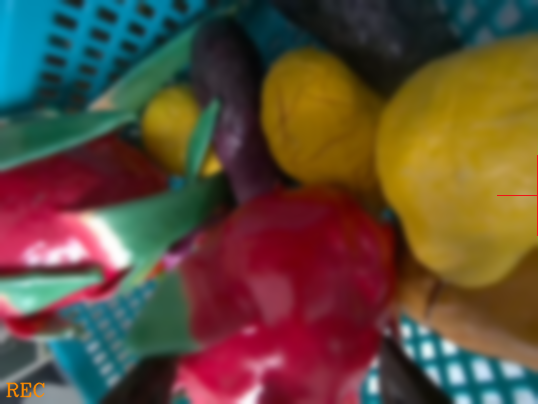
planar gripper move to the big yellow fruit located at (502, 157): 5.0 cm right, then 7.3 cm up
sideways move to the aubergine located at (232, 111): 1.8 cm left
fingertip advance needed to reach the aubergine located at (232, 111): 5.1 cm
